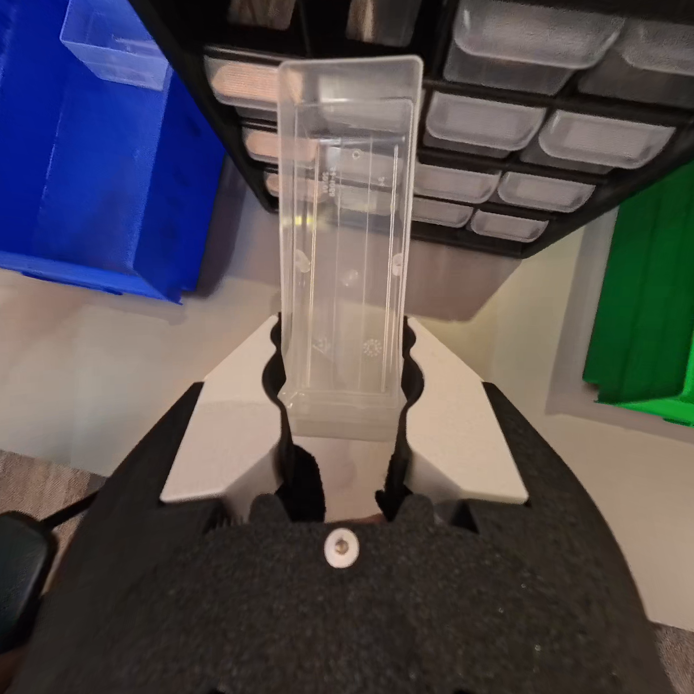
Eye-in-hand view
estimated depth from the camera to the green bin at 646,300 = 23 centimetres.
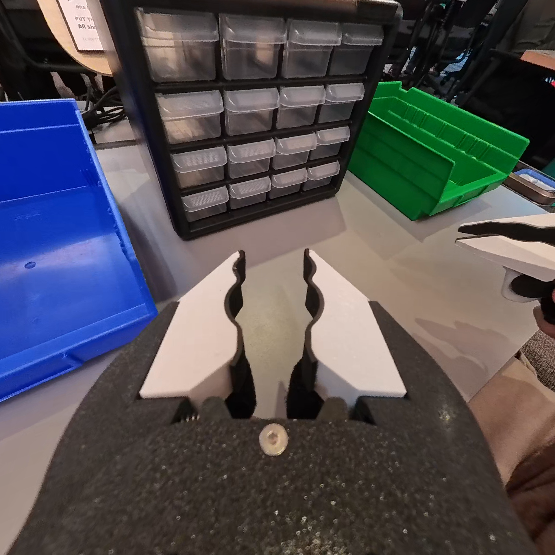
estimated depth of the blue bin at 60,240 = 28 centimetres.
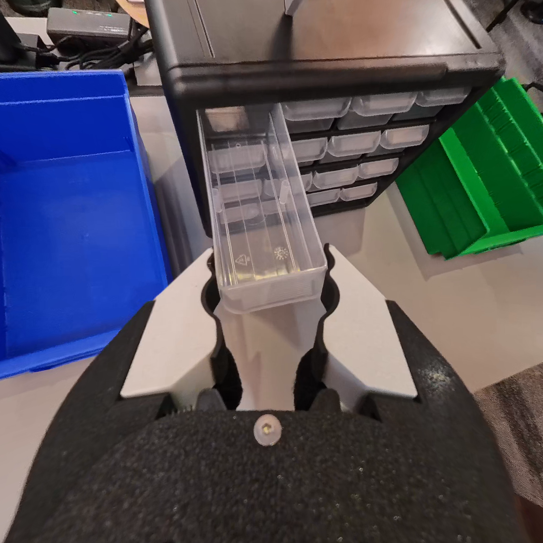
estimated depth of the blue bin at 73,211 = 31 centimetres.
